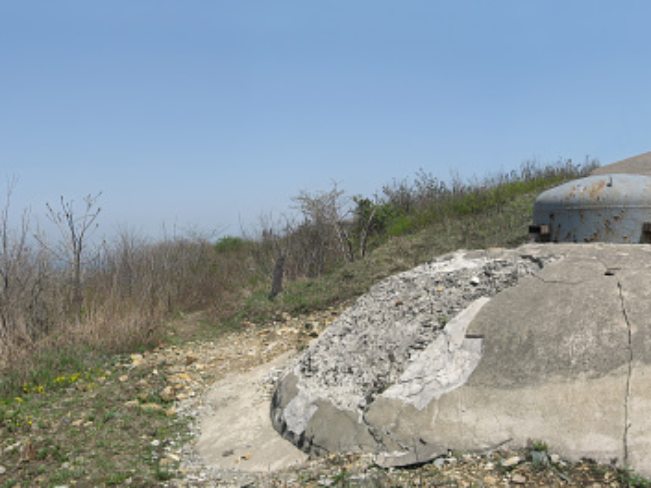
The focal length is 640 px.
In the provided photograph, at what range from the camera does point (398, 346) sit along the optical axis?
449cm

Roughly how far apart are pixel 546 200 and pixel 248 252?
9608mm

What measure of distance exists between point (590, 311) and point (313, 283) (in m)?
7.06

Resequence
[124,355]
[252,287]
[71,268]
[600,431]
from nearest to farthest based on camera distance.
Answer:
[600,431] < [124,355] < [71,268] < [252,287]

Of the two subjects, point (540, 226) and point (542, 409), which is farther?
point (540, 226)

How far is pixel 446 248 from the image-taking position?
10267 millimetres

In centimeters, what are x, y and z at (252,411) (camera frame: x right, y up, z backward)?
(-57, -133, -519)

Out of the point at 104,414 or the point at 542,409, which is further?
the point at 104,414

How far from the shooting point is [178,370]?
667cm

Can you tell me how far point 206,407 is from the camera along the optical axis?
5.57 m

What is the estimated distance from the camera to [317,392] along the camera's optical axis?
461cm

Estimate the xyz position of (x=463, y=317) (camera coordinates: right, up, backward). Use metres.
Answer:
(0.95, -0.51, -4.35)

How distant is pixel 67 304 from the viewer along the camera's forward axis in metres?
8.31

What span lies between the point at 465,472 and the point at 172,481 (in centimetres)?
188

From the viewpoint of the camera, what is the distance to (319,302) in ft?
30.6

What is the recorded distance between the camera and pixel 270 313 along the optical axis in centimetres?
914

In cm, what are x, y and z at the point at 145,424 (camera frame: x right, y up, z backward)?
(-139, -141, -520)

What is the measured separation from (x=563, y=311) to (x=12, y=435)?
13.2ft

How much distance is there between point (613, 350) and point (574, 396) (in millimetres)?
376

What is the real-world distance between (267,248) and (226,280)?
195cm

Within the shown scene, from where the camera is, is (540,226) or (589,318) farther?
(540,226)

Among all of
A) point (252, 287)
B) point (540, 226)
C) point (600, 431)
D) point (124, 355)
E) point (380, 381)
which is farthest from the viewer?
point (252, 287)

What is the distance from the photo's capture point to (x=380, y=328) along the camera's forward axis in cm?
482
